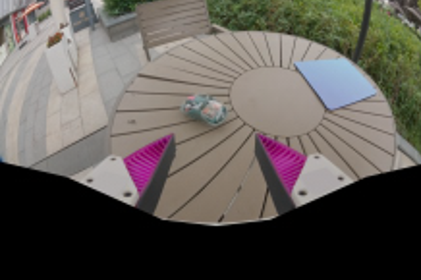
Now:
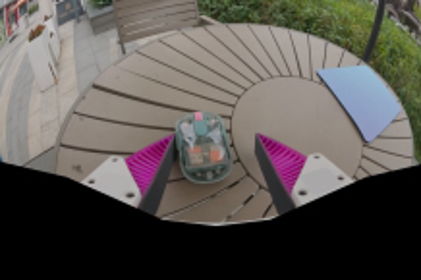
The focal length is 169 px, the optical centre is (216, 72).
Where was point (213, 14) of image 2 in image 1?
[223, 21]
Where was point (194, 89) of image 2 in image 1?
[207, 75]
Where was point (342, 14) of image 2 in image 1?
[341, 15]
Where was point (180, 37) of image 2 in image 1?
[197, 43]
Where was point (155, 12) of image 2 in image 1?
[173, 22]
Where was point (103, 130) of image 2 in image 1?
[150, 99]
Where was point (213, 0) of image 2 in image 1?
[223, 8]
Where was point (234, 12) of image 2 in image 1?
[243, 18]
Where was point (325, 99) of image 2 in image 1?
[296, 81]
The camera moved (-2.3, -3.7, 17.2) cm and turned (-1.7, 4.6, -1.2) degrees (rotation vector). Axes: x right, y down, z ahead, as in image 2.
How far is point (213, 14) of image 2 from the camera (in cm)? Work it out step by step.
Match in image 1: (223, 21)
Lens distortion: small
Corrected for the turn = (223, 21) rotated by (1.7, -4.6, 1.2) degrees = (211, 16)
Shift in x = 211 - 213 = -2 px, too small to triangulate
Estimated depth ≈ 224.7 cm
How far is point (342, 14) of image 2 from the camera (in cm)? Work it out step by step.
Match in image 1: (341, 15)
Lens distortion: too large to triangulate
Estimated depth ≈ 116.1 cm
